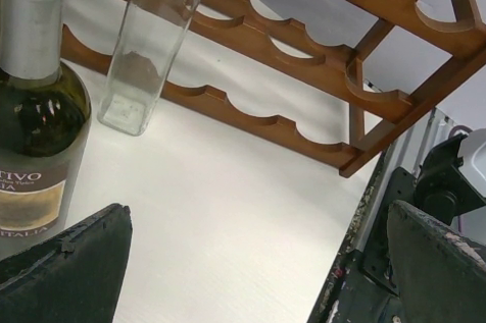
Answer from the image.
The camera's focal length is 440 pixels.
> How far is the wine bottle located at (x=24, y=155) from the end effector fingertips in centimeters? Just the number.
15.9
